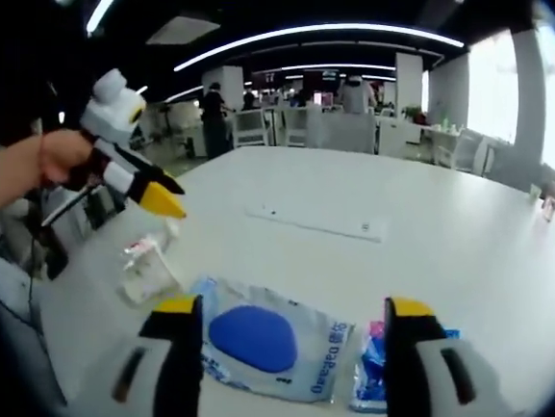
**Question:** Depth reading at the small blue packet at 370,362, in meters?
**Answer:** 0.137 m

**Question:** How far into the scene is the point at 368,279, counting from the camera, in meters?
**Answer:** 0.262 m

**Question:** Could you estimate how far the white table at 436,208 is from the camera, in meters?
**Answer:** 0.397 m

